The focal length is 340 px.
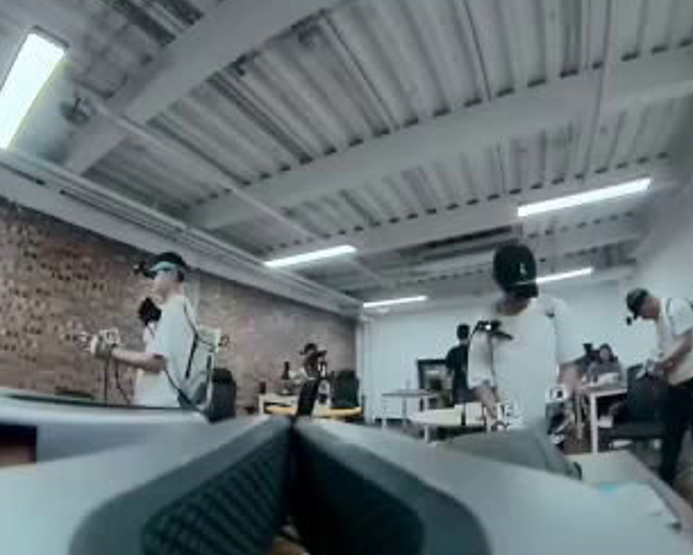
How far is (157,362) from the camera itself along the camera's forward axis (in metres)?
1.531

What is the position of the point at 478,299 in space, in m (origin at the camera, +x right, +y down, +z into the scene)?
(2.115, 0.364, 5.470)

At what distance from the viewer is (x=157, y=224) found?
132.92 inches

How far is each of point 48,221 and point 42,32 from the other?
2.241m

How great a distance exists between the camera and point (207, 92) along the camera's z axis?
210.7cm

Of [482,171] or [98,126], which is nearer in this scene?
[98,126]

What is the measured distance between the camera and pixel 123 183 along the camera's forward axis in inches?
122.51

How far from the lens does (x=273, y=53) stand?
6.131 feet

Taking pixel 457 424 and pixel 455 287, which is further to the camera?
pixel 455 287

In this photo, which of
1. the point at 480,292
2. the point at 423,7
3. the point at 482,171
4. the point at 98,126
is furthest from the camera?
the point at 480,292

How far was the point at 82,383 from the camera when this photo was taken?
2.664m

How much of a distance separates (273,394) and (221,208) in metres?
3.015

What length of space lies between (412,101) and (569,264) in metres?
4.253

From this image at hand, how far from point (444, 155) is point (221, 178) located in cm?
185.3

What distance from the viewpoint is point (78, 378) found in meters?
2.633

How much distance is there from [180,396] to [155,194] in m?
2.744

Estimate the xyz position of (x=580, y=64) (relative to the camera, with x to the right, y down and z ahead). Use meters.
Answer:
(1.767, -1.468, 2.031)

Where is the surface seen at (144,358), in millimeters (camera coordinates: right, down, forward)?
(-980, 422, 1497)

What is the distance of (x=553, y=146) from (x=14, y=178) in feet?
16.686

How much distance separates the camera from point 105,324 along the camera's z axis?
295.4cm

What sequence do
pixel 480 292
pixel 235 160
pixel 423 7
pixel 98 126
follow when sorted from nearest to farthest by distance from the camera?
pixel 423 7
pixel 98 126
pixel 235 160
pixel 480 292

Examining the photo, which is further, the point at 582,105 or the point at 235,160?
the point at 235,160

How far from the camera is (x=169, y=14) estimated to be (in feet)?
4.764
